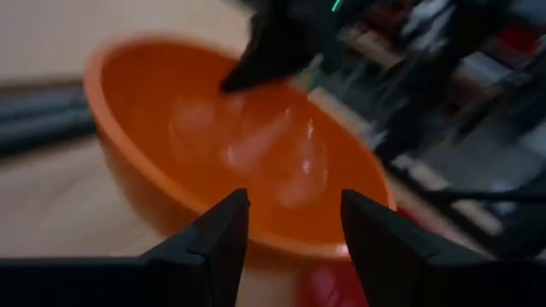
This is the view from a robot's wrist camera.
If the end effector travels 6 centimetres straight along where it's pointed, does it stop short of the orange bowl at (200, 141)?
yes
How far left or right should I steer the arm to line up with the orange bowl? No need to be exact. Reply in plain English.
Best guess: 8 centimetres left.
